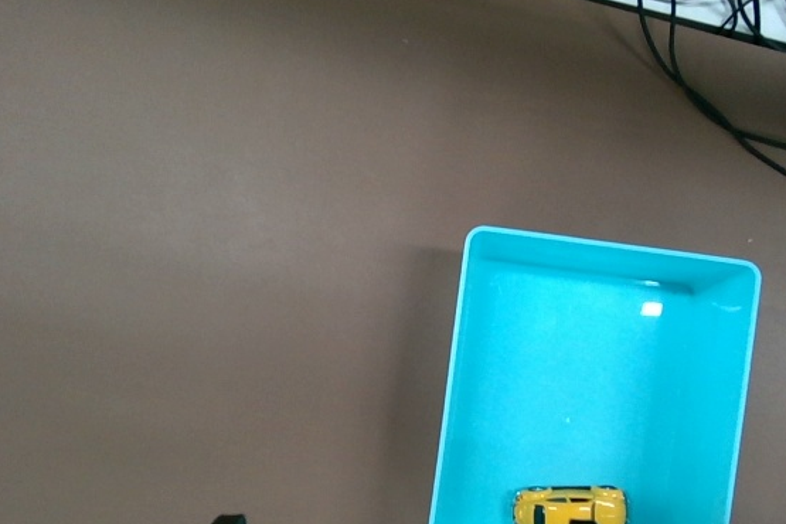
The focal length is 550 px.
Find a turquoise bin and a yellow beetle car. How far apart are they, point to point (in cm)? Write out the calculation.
Turquoise bin: pixel (601, 371), depth: about 53.9 cm
Yellow beetle car: pixel (544, 510), depth: about 50.4 cm
Offset in the image plane: about 14.0 cm
Depth offset = 53.9 - 50.4 = 3.5 cm
Distance = sqrt(offset in the image plane^2 + depth offset^2) = sqrt(14.0^2 + 3.5^2) = 14.4 cm
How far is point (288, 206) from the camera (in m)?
0.54
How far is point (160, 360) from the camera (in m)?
0.54
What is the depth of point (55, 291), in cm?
54.1
